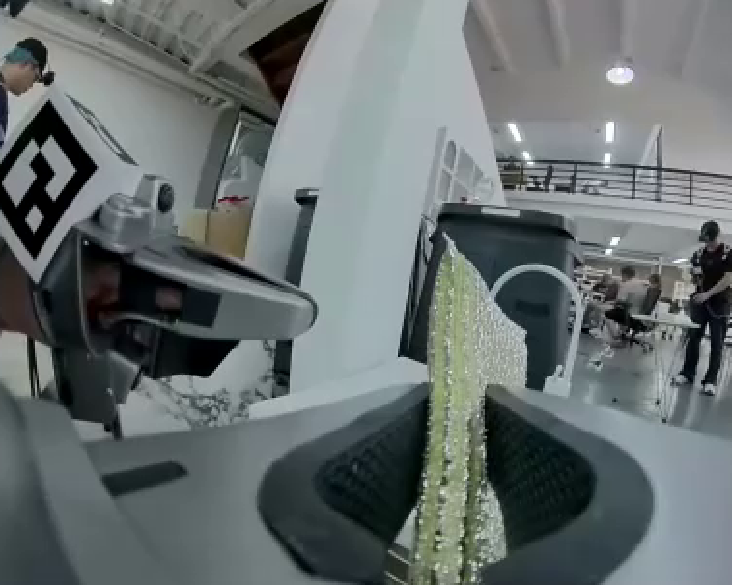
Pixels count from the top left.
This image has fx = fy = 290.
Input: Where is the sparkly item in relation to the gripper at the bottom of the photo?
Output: It is held between the two dark jaws of the gripper.
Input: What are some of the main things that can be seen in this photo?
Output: Grippers, a black-and-white marker, a dark bin, people, a railing, ceiling lights
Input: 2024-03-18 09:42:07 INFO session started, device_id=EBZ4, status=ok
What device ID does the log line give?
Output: The log line gives the device ID as EBZ4.
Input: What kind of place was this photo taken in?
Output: A large indoor workspace with an upper level
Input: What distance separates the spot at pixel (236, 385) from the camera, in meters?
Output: 0.90
